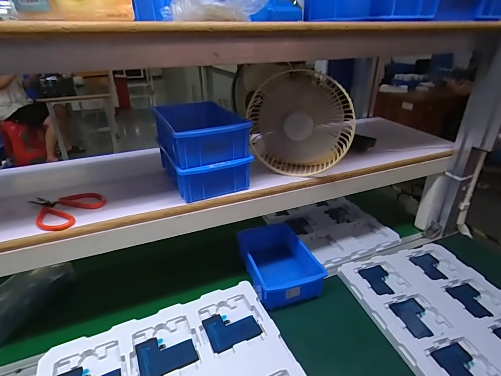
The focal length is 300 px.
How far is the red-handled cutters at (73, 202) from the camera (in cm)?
49.5
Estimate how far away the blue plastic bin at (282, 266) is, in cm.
66.3
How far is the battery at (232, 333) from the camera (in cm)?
46.8
